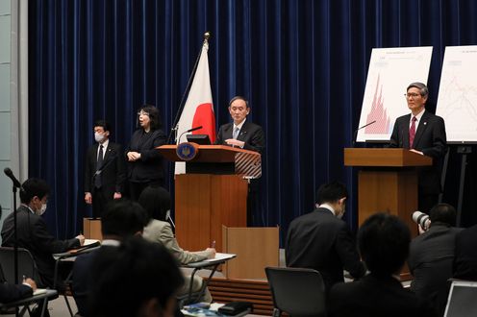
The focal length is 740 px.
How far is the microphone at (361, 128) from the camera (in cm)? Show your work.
Edge pixels: (375, 120), (353, 145)
Real size parallel to the image plane ≈ 32.6 cm
Size in the image = √((375 - 353)² + (145 - 120)²) = 33 px
Distance from the camera = focal length × real size / size in the image = 740 × 32.6 / 33 = 731.0 cm
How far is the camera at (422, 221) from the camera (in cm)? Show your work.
Edge pixels: (415, 211), (426, 230)
Real size parallel to the image plane ≈ 15.2 cm
Size in the image = √((426 - 415)² + (230 - 211)²) = 22 px
Distance from the camera = focal length × real size / size in the image = 740 × 15.2 / 22 = 511.3 cm
